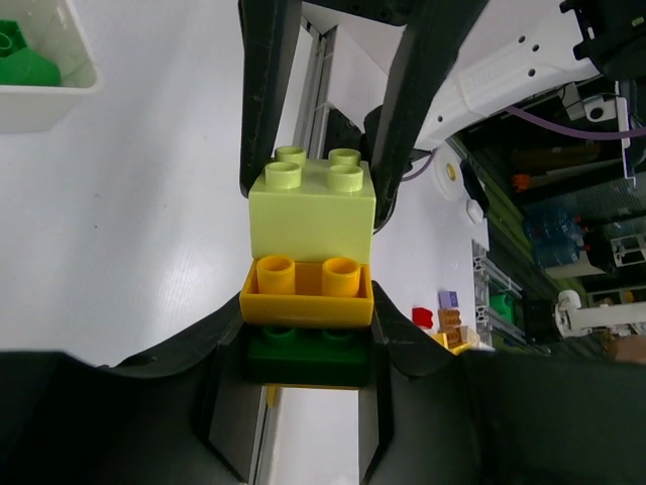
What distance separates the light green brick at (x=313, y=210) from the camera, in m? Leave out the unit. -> 0.101
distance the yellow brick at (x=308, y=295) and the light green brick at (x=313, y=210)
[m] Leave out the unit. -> 0.022
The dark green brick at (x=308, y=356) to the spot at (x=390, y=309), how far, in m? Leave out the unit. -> 0.026
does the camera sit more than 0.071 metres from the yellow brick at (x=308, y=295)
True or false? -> true
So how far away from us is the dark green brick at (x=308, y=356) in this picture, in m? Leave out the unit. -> 0.104
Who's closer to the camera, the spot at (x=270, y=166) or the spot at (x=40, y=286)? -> spot at (x=270, y=166)
